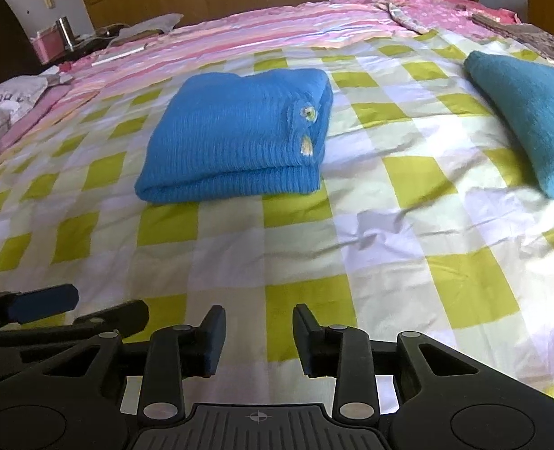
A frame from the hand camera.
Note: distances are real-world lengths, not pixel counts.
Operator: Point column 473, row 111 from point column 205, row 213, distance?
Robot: Roughly 32.4 centimeters
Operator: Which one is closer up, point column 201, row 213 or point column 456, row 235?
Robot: Point column 456, row 235
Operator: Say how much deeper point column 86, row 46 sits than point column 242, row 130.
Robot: Roughly 98.8 centimeters
